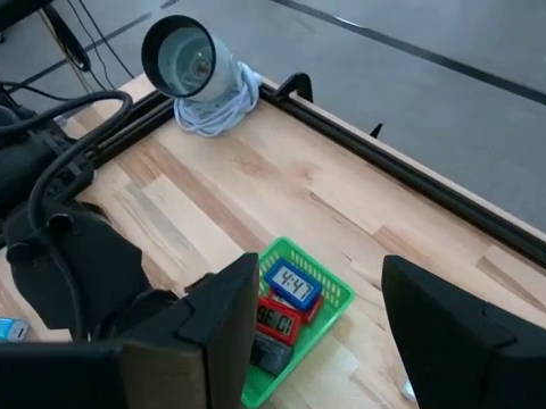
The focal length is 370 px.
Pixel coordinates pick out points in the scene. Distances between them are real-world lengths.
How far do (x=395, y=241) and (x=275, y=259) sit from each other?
15.9 centimetres

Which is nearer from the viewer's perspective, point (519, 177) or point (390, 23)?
point (519, 177)

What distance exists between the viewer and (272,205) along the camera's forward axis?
542 millimetres

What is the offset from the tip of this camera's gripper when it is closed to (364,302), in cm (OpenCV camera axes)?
(9.4, 9.7, 32.6)

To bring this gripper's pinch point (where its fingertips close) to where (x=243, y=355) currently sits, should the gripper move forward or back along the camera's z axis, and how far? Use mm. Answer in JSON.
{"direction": "back", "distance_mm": 22}

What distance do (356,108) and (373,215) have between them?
1.56 metres

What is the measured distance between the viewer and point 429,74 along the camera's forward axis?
2.01m

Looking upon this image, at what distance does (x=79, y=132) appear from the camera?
72.3cm

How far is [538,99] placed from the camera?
176.4cm

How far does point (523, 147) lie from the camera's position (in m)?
1.61

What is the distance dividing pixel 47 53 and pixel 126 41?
1.755 feet

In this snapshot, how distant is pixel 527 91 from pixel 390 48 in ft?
2.59

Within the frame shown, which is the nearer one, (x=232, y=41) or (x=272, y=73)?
(x=272, y=73)

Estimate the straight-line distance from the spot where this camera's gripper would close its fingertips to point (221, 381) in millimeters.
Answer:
48

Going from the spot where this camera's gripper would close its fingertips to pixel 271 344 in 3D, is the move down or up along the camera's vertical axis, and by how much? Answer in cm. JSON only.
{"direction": "down", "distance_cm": 13.5}

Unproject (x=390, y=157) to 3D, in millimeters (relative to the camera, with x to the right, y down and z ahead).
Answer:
(174, -69, 539)

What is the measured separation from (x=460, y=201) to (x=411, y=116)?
1.51 m

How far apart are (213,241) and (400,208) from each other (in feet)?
0.87

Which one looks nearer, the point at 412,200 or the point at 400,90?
the point at 412,200

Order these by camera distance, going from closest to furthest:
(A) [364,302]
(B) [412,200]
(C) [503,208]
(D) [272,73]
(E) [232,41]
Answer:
(A) [364,302] < (B) [412,200] < (C) [503,208] < (D) [272,73] < (E) [232,41]

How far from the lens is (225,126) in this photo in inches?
25.33

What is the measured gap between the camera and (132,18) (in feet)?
9.65

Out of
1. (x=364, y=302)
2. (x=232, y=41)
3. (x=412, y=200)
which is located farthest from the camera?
(x=232, y=41)

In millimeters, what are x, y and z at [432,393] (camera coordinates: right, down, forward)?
(34, 40, 76)

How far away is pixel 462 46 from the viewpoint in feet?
6.91

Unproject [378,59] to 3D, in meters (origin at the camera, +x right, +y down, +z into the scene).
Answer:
(0.623, -0.855, 2.160)

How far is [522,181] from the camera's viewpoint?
1509mm
